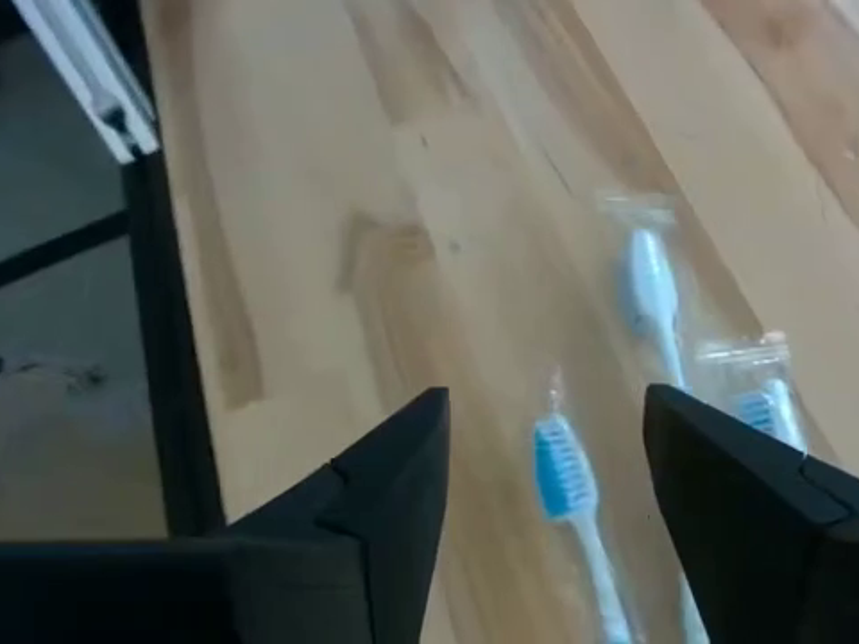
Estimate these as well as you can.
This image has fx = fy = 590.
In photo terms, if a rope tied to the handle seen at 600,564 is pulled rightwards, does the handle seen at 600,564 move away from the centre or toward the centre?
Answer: away from the centre
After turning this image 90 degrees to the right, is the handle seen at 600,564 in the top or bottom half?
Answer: bottom
